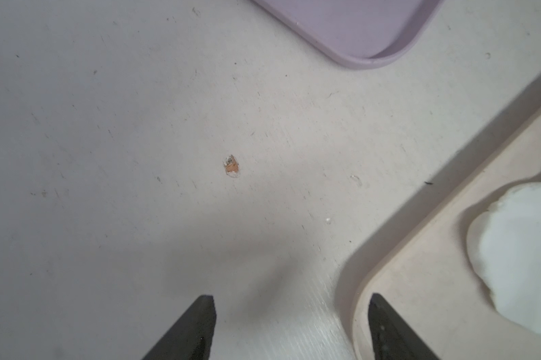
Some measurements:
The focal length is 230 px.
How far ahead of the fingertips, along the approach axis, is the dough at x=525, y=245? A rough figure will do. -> 3 cm
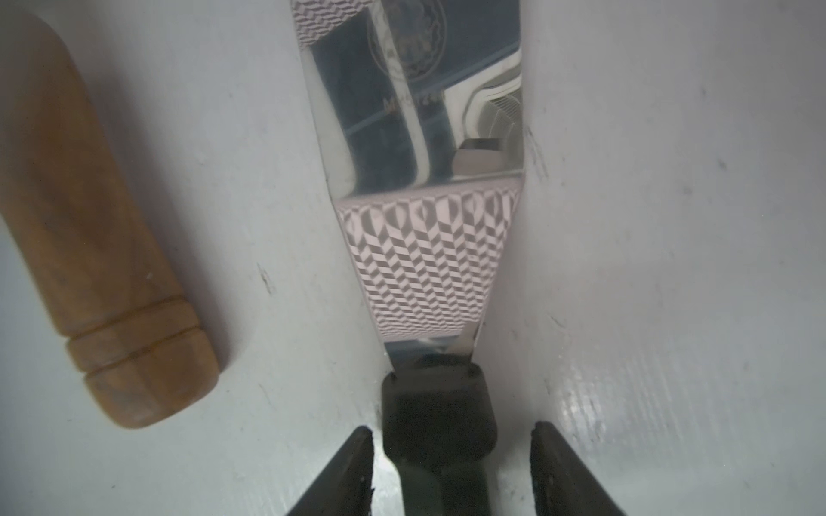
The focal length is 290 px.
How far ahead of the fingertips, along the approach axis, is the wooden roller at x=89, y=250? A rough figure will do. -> 1 cm
